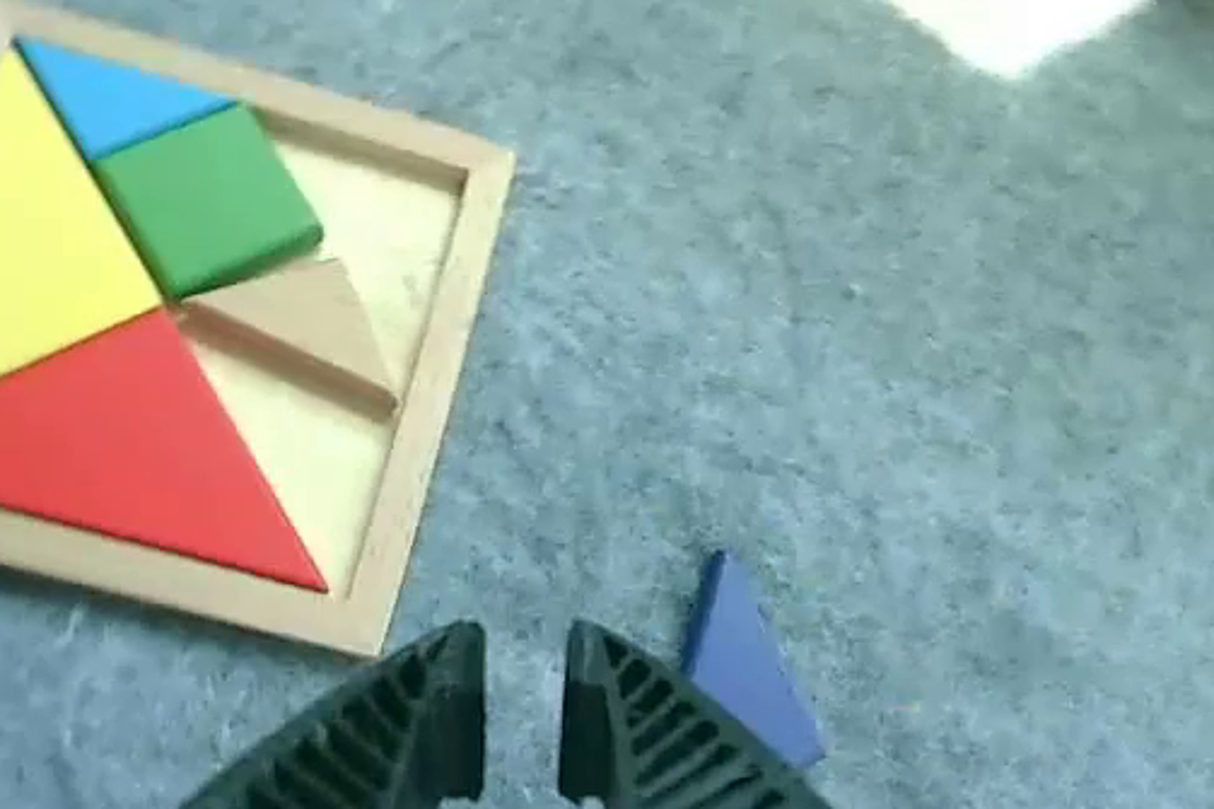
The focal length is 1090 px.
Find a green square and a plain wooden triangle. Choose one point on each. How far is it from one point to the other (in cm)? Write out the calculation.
Green square: at (206, 196), depth: about 22.9 cm
Plain wooden triangle: at (298, 315), depth: about 23.0 cm
Gap in the image plane: about 3.1 cm
Depth gap = 23.0 - 22.9 = 0.1 cm
Straight-line distance = sqrt(gap in the image plane^2 + depth gap^2) = sqrt(3.1^2 + 0.1^2) = 3.1 cm
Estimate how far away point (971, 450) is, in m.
0.258
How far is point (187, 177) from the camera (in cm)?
22.9
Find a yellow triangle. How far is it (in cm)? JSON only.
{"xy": [25, 266], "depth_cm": 21.8}
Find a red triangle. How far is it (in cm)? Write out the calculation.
Pixel: (109, 438)
Edges: (77, 525), (130, 322)
Span in the image = sqrt((130 - 77)^2 + (525 - 322)^2) = 210 px
Real span: about 4.2 cm
Depth = focal length * real span / span in the image = 1090 * 4.2 / 210 = 21.8 cm
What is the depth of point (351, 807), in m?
0.096
